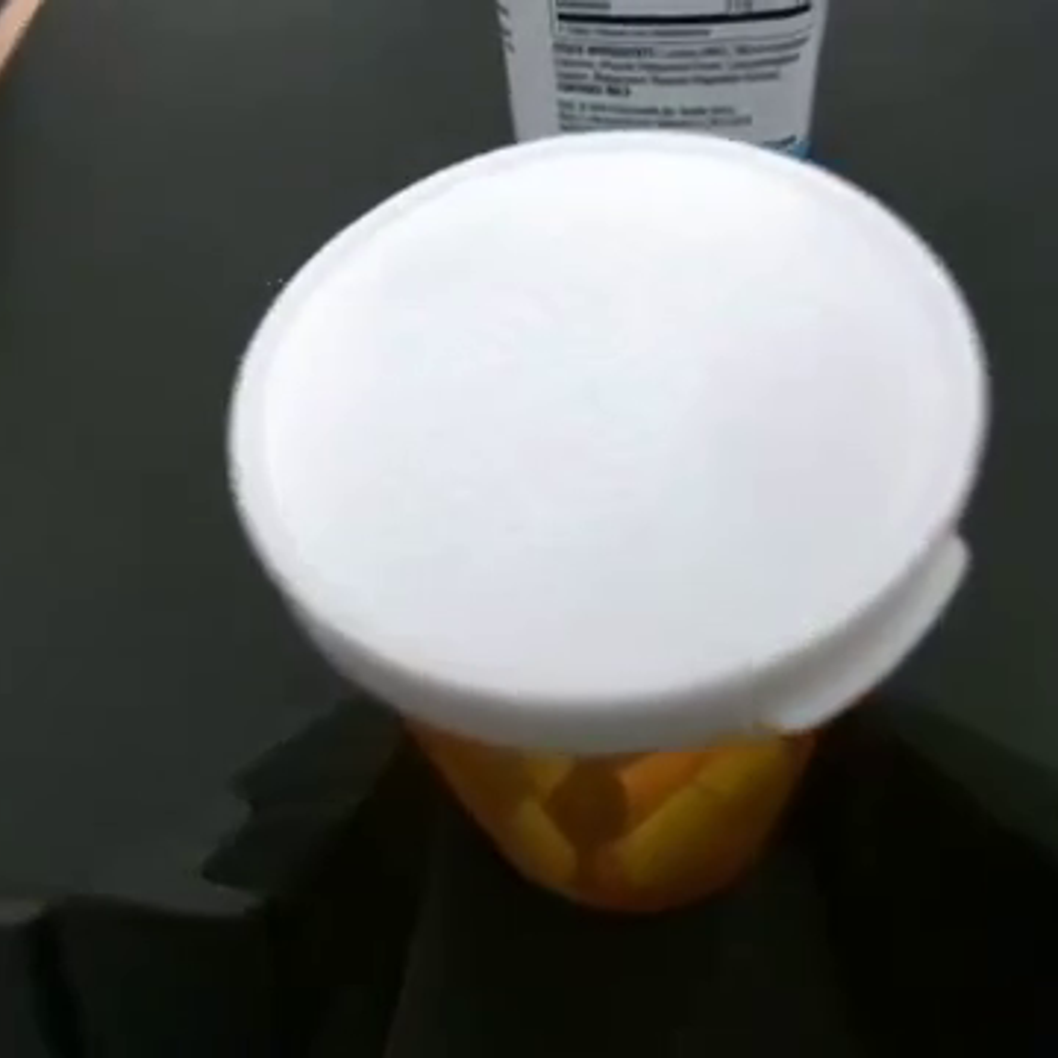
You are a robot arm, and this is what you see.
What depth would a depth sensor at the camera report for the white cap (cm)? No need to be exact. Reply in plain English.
6 cm from the camera.
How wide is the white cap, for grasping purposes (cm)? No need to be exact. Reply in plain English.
5 cm, roughly.
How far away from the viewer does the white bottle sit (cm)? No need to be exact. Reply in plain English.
Depth: 14 cm.
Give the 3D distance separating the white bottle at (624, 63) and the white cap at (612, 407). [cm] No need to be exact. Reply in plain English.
10 cm or so.
